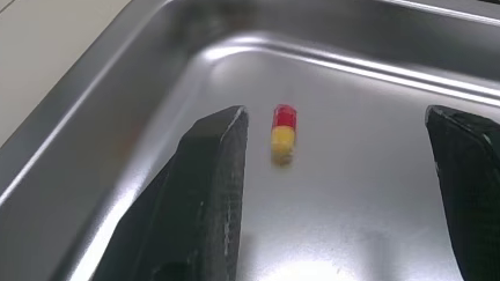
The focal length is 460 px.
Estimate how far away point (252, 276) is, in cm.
12.2
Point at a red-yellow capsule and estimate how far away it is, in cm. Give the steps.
Pixel: (284, 116)
Endpoints: (283, 104), (283, 163)
Size in the image = 163 - 104 = 59 px
Real size ≈ 2.1 cm
Depth = focal length * real size / size in the image = 460 * 2.1 / 59 = 16.4 cm
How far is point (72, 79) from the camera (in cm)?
13.4
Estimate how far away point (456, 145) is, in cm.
9.2
